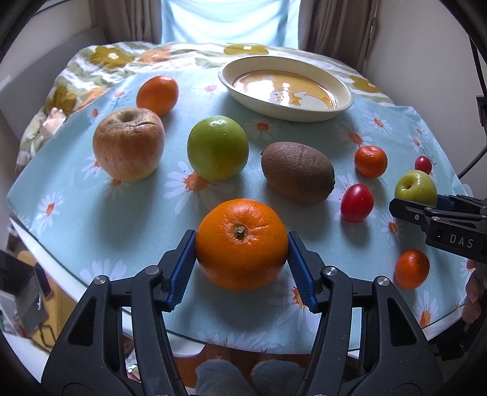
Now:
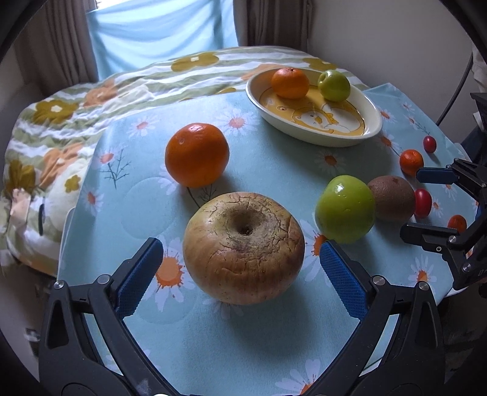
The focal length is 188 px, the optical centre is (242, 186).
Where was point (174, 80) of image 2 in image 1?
[220, 60]
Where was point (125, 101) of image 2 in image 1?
[172, 66]
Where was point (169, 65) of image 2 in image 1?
[223, 47]
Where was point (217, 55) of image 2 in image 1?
[268, 49]
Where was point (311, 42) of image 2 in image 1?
[368, 63]
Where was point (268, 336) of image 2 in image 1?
[114, 220]
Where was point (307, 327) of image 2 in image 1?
[138, 231]
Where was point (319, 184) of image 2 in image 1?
hidden
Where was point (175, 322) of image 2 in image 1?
[85, 187]
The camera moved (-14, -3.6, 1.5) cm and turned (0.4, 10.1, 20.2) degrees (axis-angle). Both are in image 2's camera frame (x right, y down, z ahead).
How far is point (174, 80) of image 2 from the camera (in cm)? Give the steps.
Match in image 1: (220, 60)
Lens distortion: too large to triangulate
Depth by eye ≈ 72.9 cm
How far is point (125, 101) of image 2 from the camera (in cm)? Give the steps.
Match in image 1: (172, 66)
Lens distortion: too large to triangulate
Depth by eye ≈ 66.2 cm
